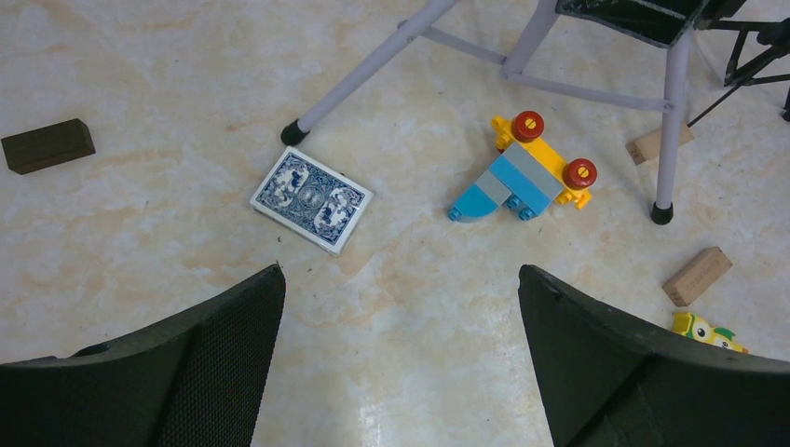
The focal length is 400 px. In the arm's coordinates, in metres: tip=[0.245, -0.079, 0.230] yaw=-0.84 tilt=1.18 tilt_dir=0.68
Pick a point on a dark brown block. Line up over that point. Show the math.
Dark brown block: pixel (59, 143)
Spot straight below the gripper: (366, 320)
Gap right in the image ≈ -0.270 m
Gap up in the image ≈ 0.140 m
Image right, in the arm's axes = (cos(yaw), sin(yaw)) = (cos(-0.84), sin(-0.84)) = (0.667, -0.745)
Image up, in the arm's axes = (-sin(yaw), cos(yaw)) = (0.745, 0.667)
Move = gap right × image right + gap up × image up = -0.270 × (0.667, -0.745) + 0.140 × (0.745, 0.667) = (-0.076, 0.295) m
New position = tip + move = (0.245, -0.079) + (-0.076, 0.295) = (0.169, 0.216) m
Length of the move = √((-0.076)² + 0.295²) = 0.305 m
Lined up already (within 0.02 m)? 0.305 ≥ 0.02, so no
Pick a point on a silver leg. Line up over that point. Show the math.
Silver leg: pixel (678, 51)
Spot straight below the gripper: (366, 320)
Gap right in the image ≈ 0.205 m
Gap up in the image ≈ 0.176 m
Image right, in the arm's axes = (cos(yaw), sin(yaw)) = (cos(-0.84), sin(-0.84)) = (0.667, -0.745)
Image up, in the arm's axes = (-sin(yaw), cos(yaw)) = (0.745, 0.667)
Move = gap right × image right + gap up × image up = 0.205 × (0.667, -0.745) + 0.176 × (0.745, 0.667) = (0.268, -0.035) m
New position = tip + move = (0.245, -0.079) + (0.268, -0.035) = (0.513, -0.114) m
Length of the move = √(0.268² + (-0.035)²) = 0.270 m
Lined up already (within 0.02 m)? 0.270 ≥ 0.02, so no
